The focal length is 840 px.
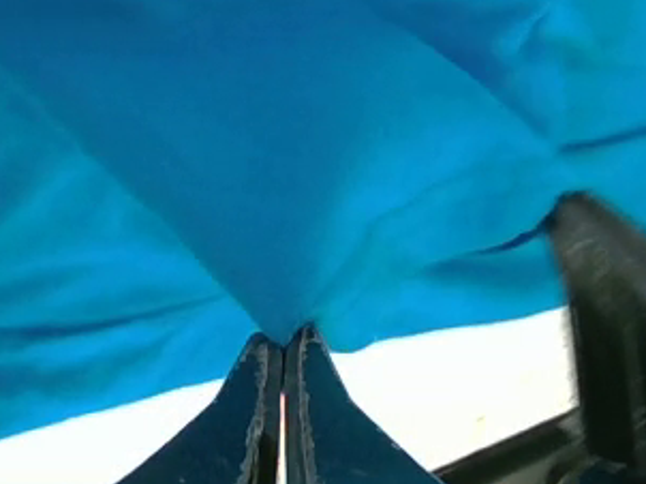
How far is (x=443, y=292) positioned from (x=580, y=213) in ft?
0.36

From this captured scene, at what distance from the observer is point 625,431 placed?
0.816 ft

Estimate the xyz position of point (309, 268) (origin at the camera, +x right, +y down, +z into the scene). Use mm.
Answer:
(-3, 5, 154)

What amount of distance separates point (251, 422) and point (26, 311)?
148 millimetres

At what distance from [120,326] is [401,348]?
0.15 metres

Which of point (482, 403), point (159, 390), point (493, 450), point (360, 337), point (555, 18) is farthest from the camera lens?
point (493, 450)

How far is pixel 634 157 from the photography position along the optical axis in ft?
1.30

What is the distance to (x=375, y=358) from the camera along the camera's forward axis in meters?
0.36

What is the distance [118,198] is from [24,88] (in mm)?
46

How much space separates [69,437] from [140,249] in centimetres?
7.7

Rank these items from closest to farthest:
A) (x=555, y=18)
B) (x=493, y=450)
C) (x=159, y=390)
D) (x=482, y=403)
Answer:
(x=159, y=390)
(x=555, y=18)
(x=482, y=403)
(x=493, y=450)

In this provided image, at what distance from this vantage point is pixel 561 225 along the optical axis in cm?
24.8

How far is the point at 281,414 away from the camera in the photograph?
0.352 ft

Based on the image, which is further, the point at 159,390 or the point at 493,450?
the point at 493,450

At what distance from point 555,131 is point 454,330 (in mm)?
102

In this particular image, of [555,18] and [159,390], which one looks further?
[555,18]

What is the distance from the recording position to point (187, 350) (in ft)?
0.90

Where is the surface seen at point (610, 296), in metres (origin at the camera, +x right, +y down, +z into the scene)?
(0.082, 0.016, 0.241)

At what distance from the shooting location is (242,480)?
0.08 m

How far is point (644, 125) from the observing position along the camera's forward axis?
0.40 m

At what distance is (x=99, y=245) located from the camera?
0.757ft

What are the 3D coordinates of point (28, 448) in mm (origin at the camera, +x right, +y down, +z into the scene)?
(-94, 66, 264)
